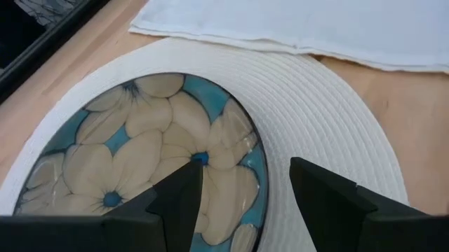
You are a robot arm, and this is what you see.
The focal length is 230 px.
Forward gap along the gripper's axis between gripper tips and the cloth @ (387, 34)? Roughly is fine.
12 centimetres.
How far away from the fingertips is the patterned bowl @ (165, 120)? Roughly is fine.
12 centimetres.
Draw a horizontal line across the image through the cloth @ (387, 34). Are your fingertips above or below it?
Below.
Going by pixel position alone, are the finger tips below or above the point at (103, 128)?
Below.
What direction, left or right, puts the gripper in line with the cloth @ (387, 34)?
Right.
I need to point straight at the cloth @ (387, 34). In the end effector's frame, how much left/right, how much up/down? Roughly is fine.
14 centimetres to the right; 7 centimetres up.
